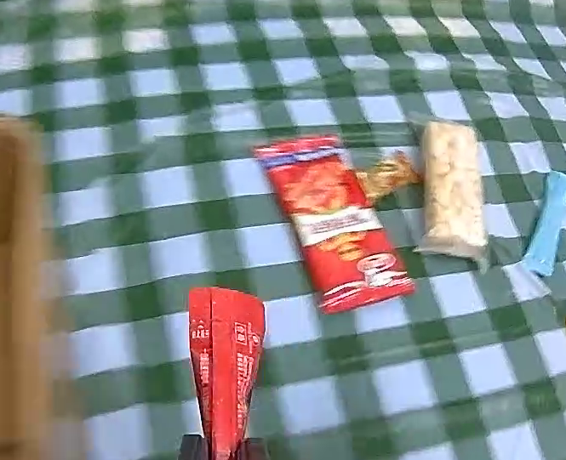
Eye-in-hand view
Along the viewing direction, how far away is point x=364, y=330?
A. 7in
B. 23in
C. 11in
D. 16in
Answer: D. 16in
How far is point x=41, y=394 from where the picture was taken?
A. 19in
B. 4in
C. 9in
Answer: C. 9in
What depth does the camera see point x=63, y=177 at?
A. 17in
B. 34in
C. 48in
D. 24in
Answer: A. 17in
